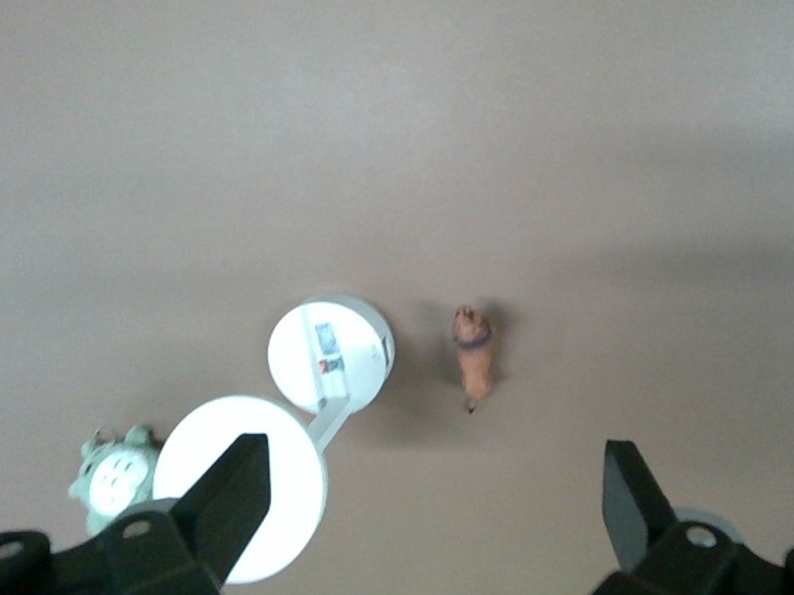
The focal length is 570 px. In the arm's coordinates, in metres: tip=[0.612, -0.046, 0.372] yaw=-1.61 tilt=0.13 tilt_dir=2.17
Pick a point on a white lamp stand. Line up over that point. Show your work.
White lamp stand: at (331, 350)
Spot straight below the gripper: (506, 254)
Error right in the image ≈ -0.168 m
Error up in the image ≈ -0.092 m
Image right, in the arm's axes = (cos(yaw), sin(yaw)) = (cos(-1.61), sin(-1.61)) = (-0.039, -0.999)
Image up, in the arm's axes = (-sin(yaw), cos(yaw)) = (0.999, -0.039)
Move = error right × image right + error up × image up = -0.168 × (-0.039, -0.999) + (-0.092) × (0.999, -0.039) = (-0.085, 0.171) m
New position = tip + move = (0.612, -0.046) + (-0.085, 0.171) = (0.527, 0.125) m
Length of the move = √((-0.085)² + 0.171²) = 0.191 m
Lined up to begin with (within 0.02 m)? 0.191 ≥ 0.02, so no
